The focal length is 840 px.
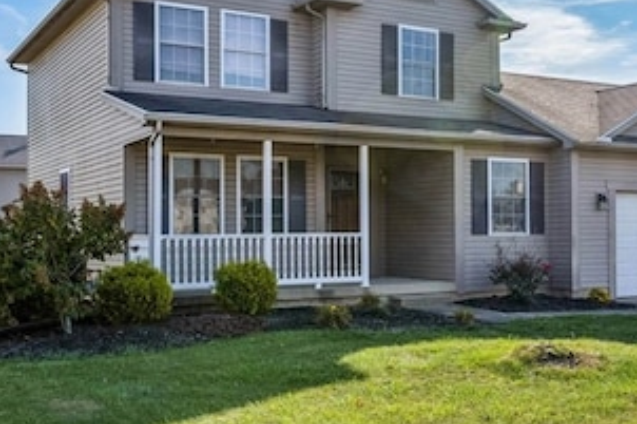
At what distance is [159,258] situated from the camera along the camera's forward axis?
12.6m

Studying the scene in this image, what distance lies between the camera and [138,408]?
6672 millimetres

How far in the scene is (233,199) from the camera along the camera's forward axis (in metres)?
15.0

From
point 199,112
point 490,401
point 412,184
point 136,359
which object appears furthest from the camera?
point 412,184

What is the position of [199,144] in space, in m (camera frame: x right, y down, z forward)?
(-2.02, -1.16, 14.62)

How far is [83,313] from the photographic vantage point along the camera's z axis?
1102 cm

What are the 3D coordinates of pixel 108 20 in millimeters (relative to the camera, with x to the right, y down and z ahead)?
(-3445, -3179, 14286)

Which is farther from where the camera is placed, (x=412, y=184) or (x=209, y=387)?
(x=412, y=184)

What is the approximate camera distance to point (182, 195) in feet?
47.8

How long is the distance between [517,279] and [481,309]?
1.16 meters

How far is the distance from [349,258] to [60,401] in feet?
25.8

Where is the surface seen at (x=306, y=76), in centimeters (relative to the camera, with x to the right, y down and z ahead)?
(-19, -250, 1559)

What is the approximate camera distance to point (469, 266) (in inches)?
582

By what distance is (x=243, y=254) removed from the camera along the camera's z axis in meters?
13.4

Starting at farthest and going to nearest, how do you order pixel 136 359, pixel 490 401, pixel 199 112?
1. pixel 199 112
2. pixel 136 359
3. pixel 490 401

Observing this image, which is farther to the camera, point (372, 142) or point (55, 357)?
point (372, 142)

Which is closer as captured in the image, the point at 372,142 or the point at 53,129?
the point at 372,142

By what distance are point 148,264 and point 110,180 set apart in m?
3.26

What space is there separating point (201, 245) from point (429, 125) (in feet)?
15.8

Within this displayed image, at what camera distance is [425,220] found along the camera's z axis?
15.7m

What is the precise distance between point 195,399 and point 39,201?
5.25 metres

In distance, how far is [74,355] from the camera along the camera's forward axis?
9564mm

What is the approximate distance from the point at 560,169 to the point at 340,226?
4.34 m
